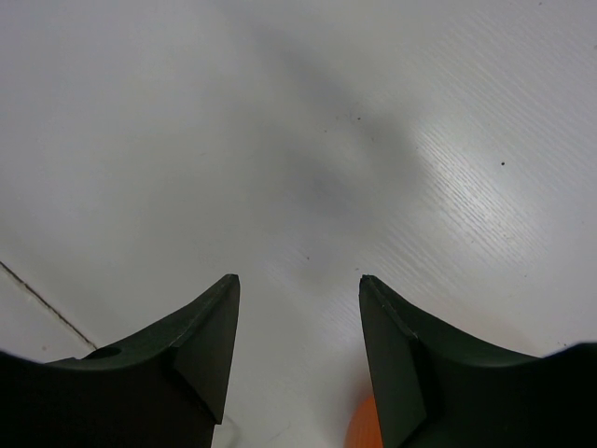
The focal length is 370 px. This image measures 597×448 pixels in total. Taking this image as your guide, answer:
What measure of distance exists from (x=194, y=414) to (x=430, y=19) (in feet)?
0.88

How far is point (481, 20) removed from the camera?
23.8 cm

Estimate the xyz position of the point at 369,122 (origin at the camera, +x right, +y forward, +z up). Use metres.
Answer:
(0.047, 0.269, 0.077)

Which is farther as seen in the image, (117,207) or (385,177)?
(117,207)

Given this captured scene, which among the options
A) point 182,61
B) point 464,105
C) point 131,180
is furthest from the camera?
point 131,180

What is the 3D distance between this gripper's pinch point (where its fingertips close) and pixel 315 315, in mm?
176

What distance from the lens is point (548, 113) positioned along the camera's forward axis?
0.24 m

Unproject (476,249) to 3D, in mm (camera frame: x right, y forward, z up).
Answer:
(128, 275, -16)

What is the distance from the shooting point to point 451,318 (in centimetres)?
29.2

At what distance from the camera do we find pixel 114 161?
0.32 metres

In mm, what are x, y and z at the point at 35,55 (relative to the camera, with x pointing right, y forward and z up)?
(-232, 312, 149)

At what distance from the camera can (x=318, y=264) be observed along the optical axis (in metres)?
0.30

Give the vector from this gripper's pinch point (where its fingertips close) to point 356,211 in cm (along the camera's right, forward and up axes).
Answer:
(4.3, 13.8, 3.5)

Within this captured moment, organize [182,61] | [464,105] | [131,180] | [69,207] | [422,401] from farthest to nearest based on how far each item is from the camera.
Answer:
1. [69,207]
2. [131,180]
3. [182,61]
4. [464,105]
5. [422,401]

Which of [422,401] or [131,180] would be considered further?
[131,180]

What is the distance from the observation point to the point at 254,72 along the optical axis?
0.909 ft

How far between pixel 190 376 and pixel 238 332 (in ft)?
0.87

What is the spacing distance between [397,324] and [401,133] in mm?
204

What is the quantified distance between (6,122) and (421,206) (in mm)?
375

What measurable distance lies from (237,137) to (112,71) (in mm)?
121

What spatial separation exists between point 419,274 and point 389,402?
19.8 cm

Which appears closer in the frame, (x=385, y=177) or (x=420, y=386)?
(x=420, y=386)

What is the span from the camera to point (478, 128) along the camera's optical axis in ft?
0.83

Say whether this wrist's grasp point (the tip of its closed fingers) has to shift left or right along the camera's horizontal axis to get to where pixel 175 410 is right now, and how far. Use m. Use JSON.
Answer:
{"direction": "left", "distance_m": 0.024}

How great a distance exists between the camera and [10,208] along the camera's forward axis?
358 millimetres

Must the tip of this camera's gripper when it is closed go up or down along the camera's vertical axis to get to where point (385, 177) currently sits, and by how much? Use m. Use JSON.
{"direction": "up", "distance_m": 0.060}

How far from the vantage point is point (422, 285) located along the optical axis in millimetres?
290
